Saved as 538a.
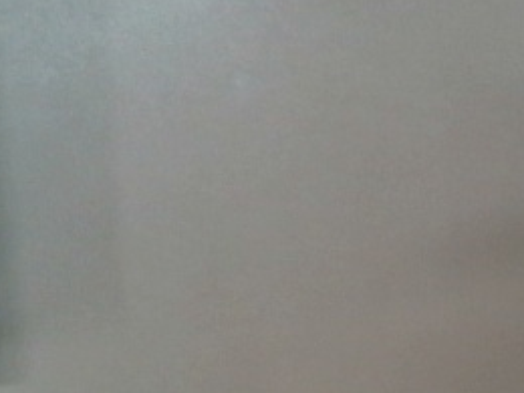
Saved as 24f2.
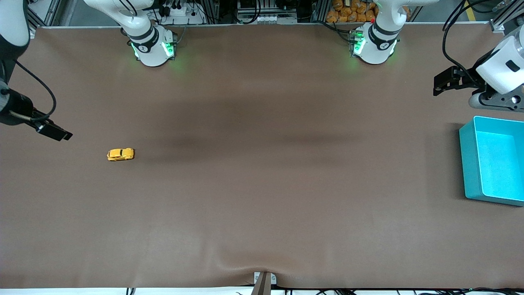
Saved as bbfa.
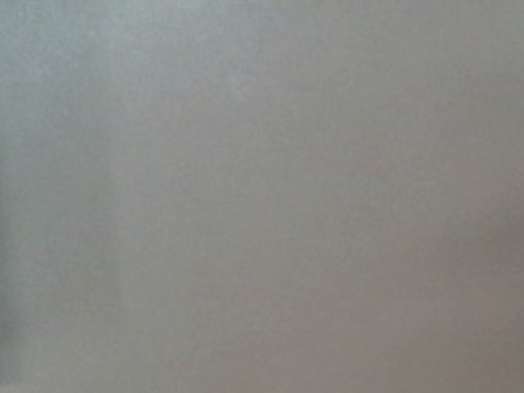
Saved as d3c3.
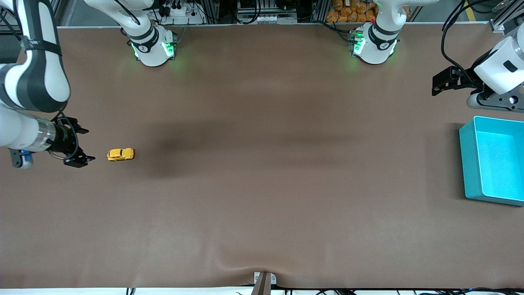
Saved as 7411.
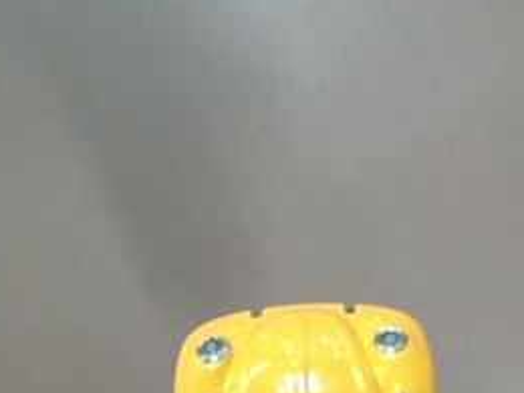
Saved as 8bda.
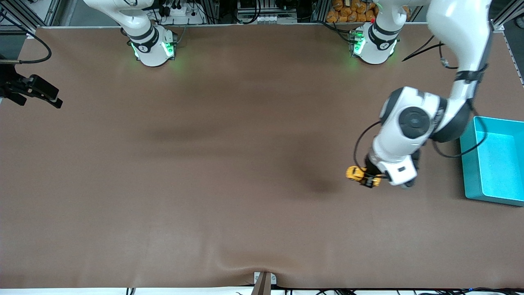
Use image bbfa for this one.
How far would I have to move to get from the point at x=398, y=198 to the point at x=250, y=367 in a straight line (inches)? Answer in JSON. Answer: {"result_in": 7.4}
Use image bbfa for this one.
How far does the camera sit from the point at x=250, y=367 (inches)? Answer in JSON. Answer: {"result_in": 25.4}
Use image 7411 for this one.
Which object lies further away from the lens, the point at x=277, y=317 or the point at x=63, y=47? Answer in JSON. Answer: {"result": "point at x=63, y=47"}
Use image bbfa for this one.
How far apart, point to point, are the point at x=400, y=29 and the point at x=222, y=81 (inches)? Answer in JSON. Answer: {"result_in": 5.4}
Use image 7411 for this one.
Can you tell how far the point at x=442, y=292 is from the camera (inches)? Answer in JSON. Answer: {"result_in": 12.9}
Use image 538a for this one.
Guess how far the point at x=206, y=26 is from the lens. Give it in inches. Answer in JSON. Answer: {"result_in": 23.5}
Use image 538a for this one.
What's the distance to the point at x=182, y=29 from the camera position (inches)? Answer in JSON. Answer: {"result_in": 23.6}
